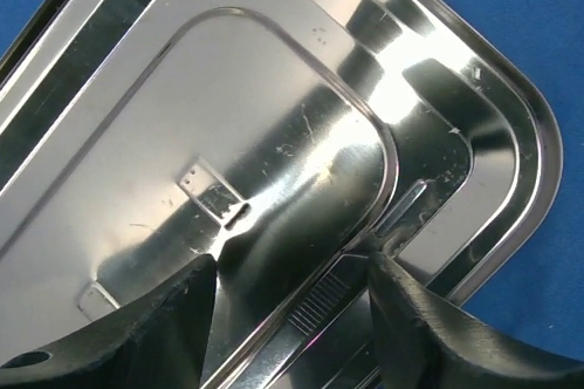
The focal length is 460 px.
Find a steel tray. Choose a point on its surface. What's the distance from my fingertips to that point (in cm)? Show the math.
Where the fingertips would meet: at (293, 259), depth ≈ 14.8 cm
Steel tray: at (236, 87), depth ≈ 15.3 cm
Forward = object depth − fingertip depth = 15.3 − 14.8 = 0.5 cm
Right of the fingertips ≈ -1.9 cm
Down from the fingertips ≈ -5.7 cm
Distance = √(forward² + right² + down²) = √(0.5² + (-1.9)² + (-5.7)²) = 6.0 cm
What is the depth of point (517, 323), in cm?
14.2
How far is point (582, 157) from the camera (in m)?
0.137
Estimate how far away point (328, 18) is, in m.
0.147
